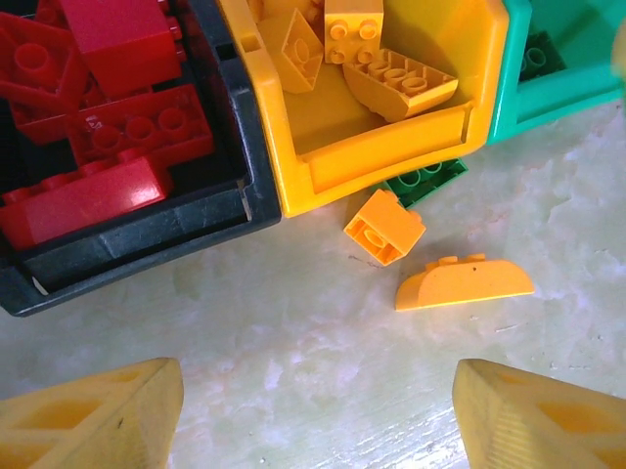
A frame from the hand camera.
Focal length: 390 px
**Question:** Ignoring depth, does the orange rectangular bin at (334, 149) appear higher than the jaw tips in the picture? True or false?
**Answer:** true

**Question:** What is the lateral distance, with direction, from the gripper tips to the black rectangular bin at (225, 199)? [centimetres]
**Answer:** left by 4.1 cm

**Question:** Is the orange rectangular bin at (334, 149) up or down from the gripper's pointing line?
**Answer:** up

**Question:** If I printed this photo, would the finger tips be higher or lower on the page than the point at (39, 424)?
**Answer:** higher

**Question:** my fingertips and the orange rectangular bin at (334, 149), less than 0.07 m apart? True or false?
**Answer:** false

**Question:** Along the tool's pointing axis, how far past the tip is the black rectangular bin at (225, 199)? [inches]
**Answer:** 3.3 in

